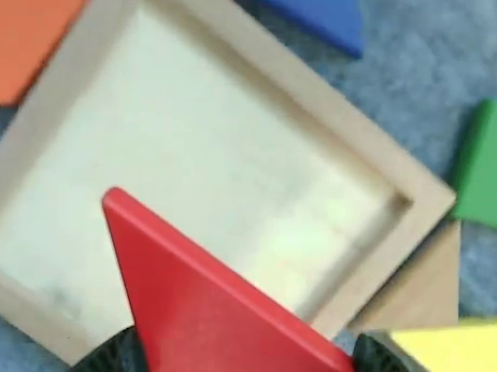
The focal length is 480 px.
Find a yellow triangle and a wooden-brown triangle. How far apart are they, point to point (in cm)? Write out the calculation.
Yellow triangle: at (481, 359), depth ≈ 15.8 cm
Wooden-brown triangle: at (419, 298), depth ≈ 15.6 cm
Gap across the image ≈ 2.9 cm
Depth gap = 15.8 - 15.6 = 0.2 cm
Straight-line distance = √(gap across the image² + depth gap²) = √(2.9² + 0.2²) = 2.9 cm
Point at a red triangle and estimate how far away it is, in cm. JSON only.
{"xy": [241, 371], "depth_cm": 11.2}
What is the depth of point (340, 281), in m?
0.16
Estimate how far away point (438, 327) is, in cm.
15.7
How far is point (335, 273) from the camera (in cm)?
16.1
